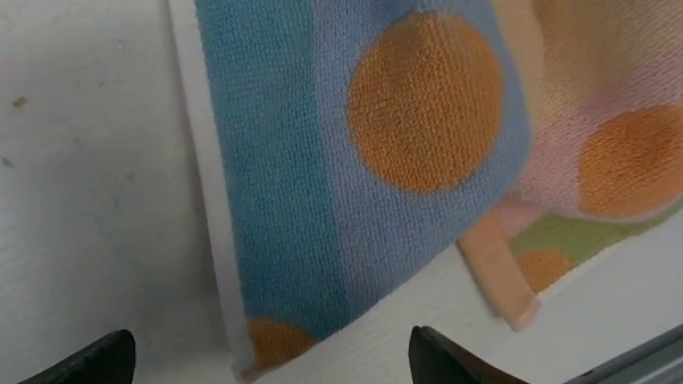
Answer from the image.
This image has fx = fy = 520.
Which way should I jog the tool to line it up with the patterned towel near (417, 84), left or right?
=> right
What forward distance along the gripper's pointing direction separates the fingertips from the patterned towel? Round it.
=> 0.04 metres
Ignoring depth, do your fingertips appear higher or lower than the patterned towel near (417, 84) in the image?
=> lower
